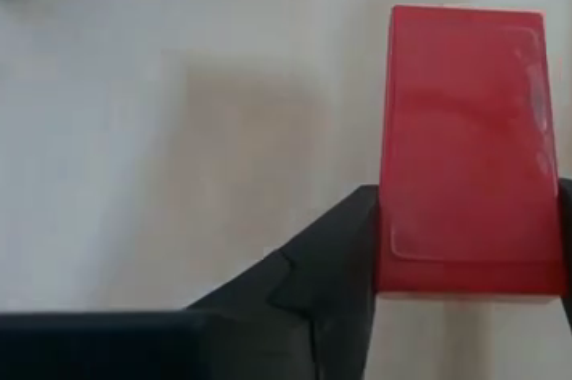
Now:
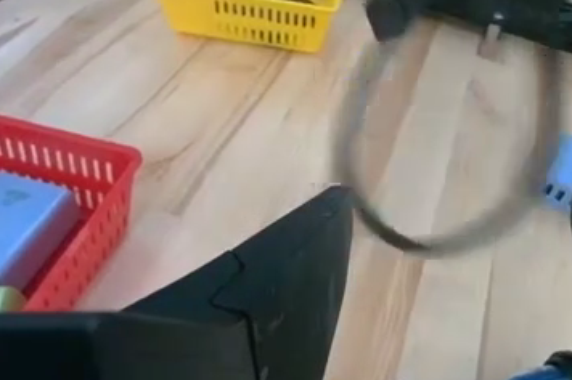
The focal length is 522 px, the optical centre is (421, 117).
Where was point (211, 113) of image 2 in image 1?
out of view
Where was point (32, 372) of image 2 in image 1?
on the gripper
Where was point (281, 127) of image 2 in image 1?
out of view
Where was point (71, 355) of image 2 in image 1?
on the gripper
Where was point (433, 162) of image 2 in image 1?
out of view
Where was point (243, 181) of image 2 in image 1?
out of view
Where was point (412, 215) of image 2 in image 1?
out of view
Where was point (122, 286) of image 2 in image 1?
out of view
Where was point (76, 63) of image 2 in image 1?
out of view
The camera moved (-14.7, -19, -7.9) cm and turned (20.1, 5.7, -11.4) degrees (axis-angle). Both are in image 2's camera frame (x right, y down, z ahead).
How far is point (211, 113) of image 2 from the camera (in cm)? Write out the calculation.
Match in image 1: out of view, so can't triangulate
Depth ≈ 39.0 cm
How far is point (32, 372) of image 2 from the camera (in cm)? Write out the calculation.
Match in image 1: it moves with the camera, so can't triangulate
Depth ≈ 3.5 cm
